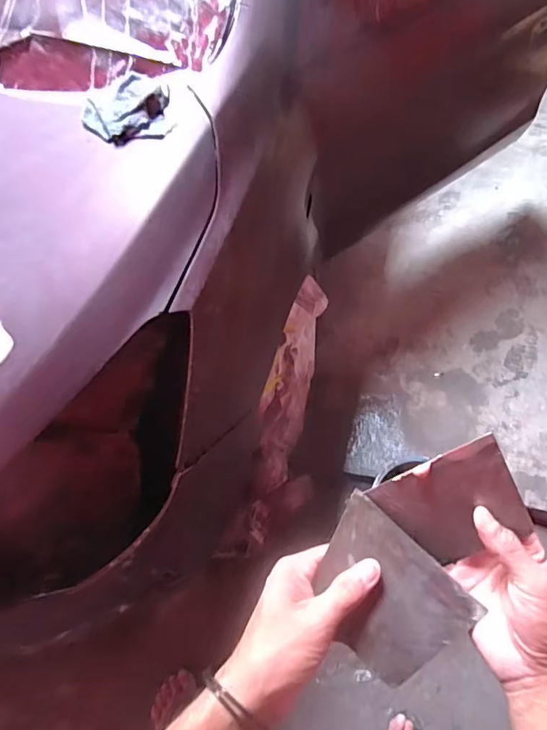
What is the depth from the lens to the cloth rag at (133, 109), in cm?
74.2
